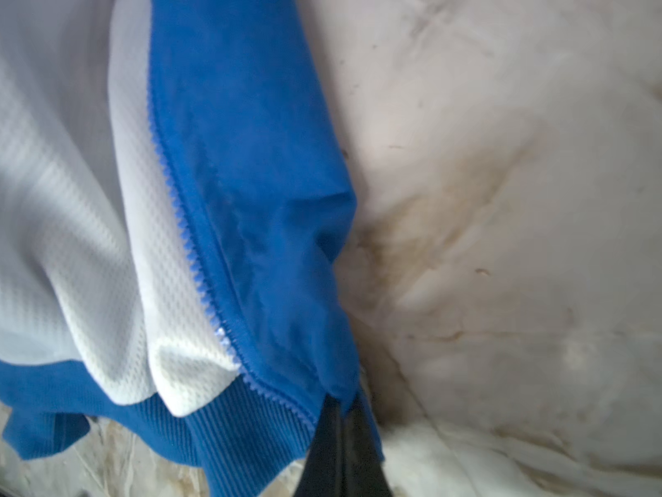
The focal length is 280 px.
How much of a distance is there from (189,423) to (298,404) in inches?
1.85

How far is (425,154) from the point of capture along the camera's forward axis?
3.28 inches

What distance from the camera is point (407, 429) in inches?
4.00

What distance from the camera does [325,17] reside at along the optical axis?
0.09 m

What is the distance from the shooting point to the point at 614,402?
0.07 m

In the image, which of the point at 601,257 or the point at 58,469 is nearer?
the point at 601,257

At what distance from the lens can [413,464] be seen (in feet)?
0.34

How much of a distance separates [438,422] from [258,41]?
4.97 inches

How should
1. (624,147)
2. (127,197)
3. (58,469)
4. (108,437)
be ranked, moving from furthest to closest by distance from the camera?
(58,469)
(108,437)
(127,197)
(624,147)

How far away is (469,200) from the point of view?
0.08 metres

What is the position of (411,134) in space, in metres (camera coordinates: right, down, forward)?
(0.025, -0.033, 0.084)

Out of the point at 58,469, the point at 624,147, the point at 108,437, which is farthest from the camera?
the point at 58,469

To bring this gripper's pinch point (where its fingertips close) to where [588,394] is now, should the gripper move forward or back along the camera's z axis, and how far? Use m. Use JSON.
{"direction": "back", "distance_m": 0.020}

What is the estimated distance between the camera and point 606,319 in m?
0.07

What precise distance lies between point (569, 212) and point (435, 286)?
40 millimetres

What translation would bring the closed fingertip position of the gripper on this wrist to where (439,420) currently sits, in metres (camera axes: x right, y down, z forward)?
(0.035, 0.006, 0.001)

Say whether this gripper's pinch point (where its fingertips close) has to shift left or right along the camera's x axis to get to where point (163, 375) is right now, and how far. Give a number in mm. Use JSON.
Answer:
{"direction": "left", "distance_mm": 61}

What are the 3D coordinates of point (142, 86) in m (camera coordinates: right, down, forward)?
(-0.055, -0.045, 0.085)

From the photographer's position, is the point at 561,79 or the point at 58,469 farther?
the point at 58,469

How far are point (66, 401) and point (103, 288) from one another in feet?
0.31

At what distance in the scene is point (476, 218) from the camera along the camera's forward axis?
0.08 meters

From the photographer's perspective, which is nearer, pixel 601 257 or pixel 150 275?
pixel 601 257

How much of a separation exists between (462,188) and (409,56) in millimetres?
40

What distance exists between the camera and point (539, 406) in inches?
3.18

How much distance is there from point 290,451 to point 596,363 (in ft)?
0.34

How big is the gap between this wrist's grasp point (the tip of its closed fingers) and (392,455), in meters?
0.03

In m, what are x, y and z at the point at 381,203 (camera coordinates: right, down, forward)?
(0.017, -0.014, 0.091)
